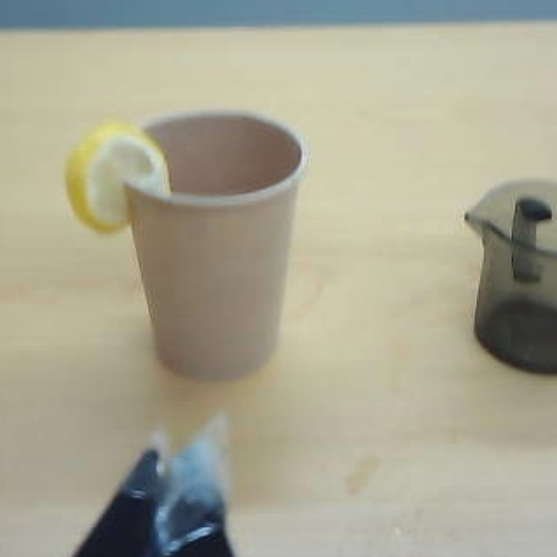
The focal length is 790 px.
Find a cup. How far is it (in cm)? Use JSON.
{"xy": [212, 238], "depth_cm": 27.8}
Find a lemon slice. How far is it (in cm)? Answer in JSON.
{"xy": [117, 154], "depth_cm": 28.4}
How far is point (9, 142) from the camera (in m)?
0.52
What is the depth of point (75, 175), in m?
0.27
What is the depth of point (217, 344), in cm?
31.0
